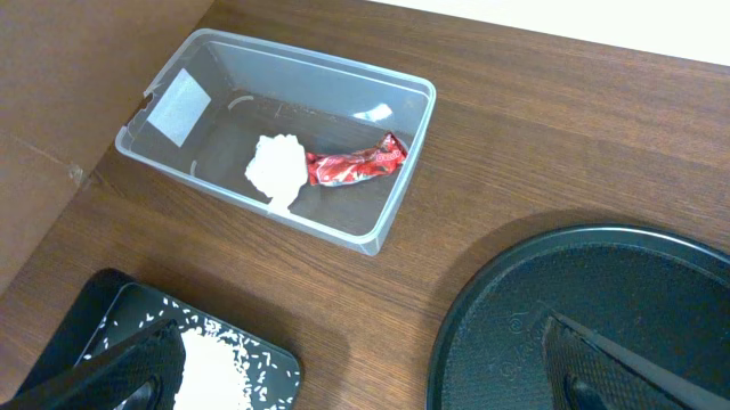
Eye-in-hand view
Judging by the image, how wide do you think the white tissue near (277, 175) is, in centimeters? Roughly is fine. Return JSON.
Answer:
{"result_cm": 7}
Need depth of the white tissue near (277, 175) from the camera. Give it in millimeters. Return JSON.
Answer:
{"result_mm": 444}
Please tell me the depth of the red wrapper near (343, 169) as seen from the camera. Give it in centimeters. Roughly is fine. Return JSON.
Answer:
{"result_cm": 43}
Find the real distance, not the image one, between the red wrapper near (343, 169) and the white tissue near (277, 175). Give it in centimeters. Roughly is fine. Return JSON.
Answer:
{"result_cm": 8}
